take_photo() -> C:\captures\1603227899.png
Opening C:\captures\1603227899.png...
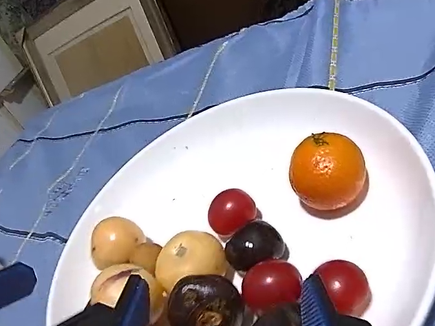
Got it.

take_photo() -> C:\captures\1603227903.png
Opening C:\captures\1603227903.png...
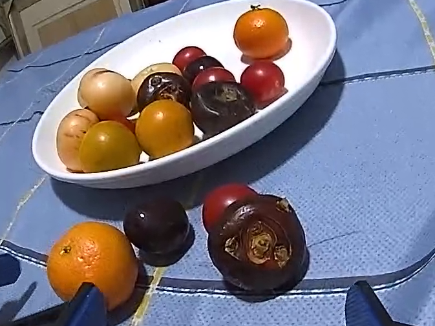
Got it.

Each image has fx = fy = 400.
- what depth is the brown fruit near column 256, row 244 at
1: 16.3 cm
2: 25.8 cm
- 1: 16.3 cm
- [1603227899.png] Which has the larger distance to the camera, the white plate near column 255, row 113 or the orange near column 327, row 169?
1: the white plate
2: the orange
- 1: the white plate
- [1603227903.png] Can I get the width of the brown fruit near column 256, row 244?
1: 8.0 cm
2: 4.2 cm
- 2: 4.2 cm
